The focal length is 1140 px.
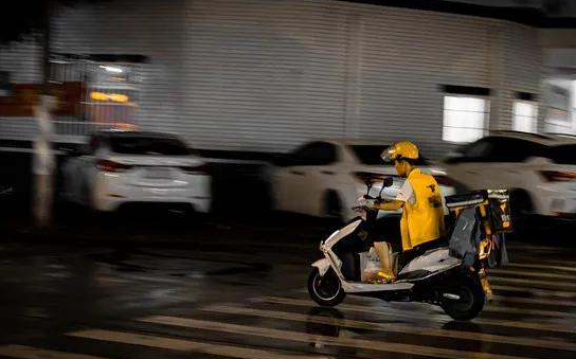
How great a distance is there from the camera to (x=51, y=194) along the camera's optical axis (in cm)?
1844

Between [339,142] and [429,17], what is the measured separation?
6082mm

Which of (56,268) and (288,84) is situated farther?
(288,84)

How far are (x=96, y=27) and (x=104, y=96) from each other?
1514 millimetres

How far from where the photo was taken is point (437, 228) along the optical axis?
10844mm

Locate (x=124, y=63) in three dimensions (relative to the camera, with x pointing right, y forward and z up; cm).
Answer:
(-348, 2423, 248)

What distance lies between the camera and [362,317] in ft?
35.2

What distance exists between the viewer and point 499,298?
12363mm

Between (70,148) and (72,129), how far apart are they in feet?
5.28

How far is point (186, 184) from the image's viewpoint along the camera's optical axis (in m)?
18.9

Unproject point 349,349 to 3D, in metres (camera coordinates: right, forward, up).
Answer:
(0.49, 8.98, -1.35)

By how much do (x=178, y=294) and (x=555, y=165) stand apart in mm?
9347

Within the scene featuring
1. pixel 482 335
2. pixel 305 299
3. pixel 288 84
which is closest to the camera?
pixel 482 335

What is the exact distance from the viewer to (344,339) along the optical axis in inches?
373

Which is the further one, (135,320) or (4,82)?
(4,82)

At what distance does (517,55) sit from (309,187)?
8.36 m

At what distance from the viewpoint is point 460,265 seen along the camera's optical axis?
1046 centimetres

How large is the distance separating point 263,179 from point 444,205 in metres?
12.1

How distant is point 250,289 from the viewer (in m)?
12.5

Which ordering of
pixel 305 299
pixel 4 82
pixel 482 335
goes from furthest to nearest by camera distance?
pixel 4 82 → pixel 305 299 → pixel 482 335

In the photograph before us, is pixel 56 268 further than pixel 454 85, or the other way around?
pixel 454 85

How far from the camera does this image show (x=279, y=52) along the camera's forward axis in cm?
2386

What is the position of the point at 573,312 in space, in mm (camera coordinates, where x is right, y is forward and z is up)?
(2879, 11409, -1346)
